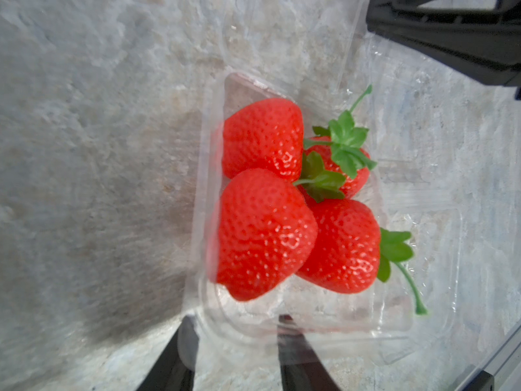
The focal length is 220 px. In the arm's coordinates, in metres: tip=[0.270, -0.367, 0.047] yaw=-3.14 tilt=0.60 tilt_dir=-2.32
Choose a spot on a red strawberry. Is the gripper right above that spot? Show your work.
Red strawberry: at (268, 225)
Where the gripper would land: (214, 291)
Offset right in the picture ≈ 0.004 m
Offset up in the picture ≈ 0.041 m
Picture right, in the arm's axes = (cos(yaw), sin(yaw)) = (cos(-3.14), sin(-3.14)) = (-1.000, -0.002)
Picture up, in the arm's axes = (-sin(yaw), cos(yaw)) = (0.002, -1.000)
Move = offset right * picture right + offset up * picture up = 0.004 * (-1.000, -0.002) + 0.041 * (0.002, -1.000) = (-0.004, -0.041) m
Goal = tip + move = (0.270, -0.367) + (-0.004, -0.041) = (0.266, -0.408) m
Length of the move = sqrt((-0.004)^2 + (-0.041)^2) = 0.041 m
Lined up (within 0.02 m)? 0.041 >= 0.02, so no
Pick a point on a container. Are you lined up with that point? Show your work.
Container: at (305, 59)
Where the gripper would land: (214, 291)
Offset right in the picture ≈ 0.060 m
Offset up in the picture ≈ 0.132 m
Picture right, in the arm's axes = (cos(yaw), sin(yaw)) = (cos(-3.14), sin(-3.14)) = (-1.000, -0.002)
Picture up, in the arm's axes = (-sin(yaw), cos(yaw)) = (0.002, -1.000)
Move = offset right * picture right + offset up * picture up = 0.060 * (-1.000, -0.002) + 0.132 * (0.002, -1.000) = (-0.060, -0.132) m
Goal = tip + move = (0.270, -0.367) + (-0.060, -0.132) = (0.210, -0.499) m
Length of the move = sqrt((-0.060)^2 + (-0.132)^2) = 0.145 m
Lined up (within 0.02 m)? 0.145 >= 0.02, so no
